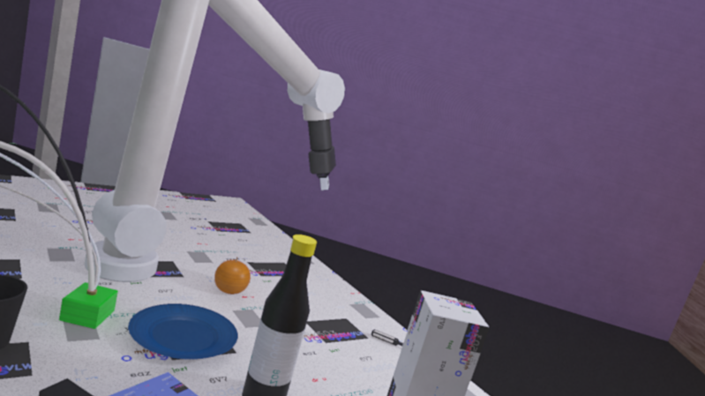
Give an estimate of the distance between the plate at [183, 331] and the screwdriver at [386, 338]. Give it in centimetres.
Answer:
36.3 centimeters.
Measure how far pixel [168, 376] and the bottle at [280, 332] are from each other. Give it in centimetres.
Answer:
15.1 centimeters.
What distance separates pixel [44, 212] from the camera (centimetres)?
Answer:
106.9 centimeters.
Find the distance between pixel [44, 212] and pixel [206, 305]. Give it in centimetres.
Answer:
49.8 centimeters.
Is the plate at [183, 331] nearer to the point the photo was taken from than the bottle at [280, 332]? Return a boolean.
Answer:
False
